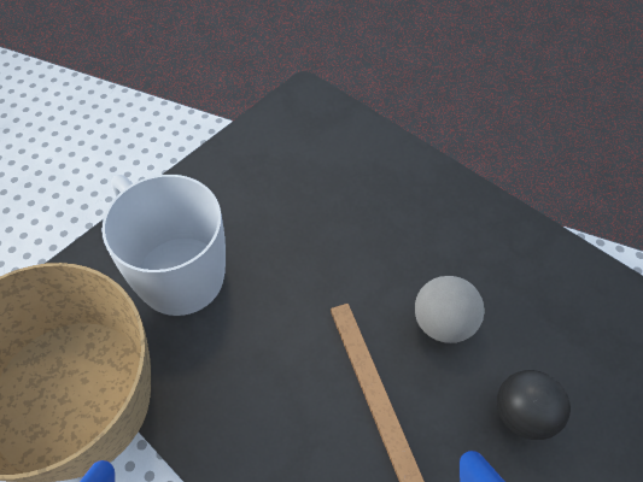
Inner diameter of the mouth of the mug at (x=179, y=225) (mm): 69 mm
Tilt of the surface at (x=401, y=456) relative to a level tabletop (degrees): 0°
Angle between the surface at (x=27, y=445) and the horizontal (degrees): 0°
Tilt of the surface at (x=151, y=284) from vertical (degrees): 1°
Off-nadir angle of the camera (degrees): 33°
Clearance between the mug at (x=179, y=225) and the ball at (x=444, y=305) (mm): 127 mm
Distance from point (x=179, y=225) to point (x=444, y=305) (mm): 191 mm
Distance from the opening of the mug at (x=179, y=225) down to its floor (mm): 66 mm
